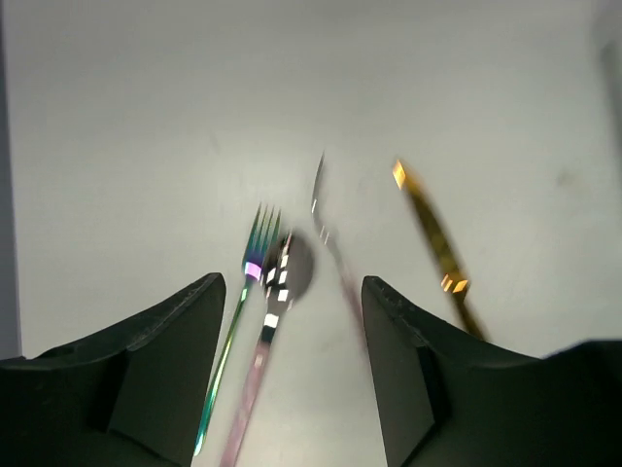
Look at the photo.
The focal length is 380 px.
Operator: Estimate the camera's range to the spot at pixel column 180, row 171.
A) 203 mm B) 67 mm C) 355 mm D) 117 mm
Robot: C
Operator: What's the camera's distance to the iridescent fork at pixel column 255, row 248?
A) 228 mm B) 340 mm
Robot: B
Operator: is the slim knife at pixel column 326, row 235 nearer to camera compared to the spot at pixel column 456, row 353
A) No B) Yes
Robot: A
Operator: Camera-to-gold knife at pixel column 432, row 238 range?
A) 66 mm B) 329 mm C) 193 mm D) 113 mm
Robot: B
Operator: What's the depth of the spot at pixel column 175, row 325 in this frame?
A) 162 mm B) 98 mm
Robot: B
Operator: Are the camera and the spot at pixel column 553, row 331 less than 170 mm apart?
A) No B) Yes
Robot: A
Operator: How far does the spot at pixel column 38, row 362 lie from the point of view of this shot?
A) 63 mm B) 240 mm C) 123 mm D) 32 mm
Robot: A
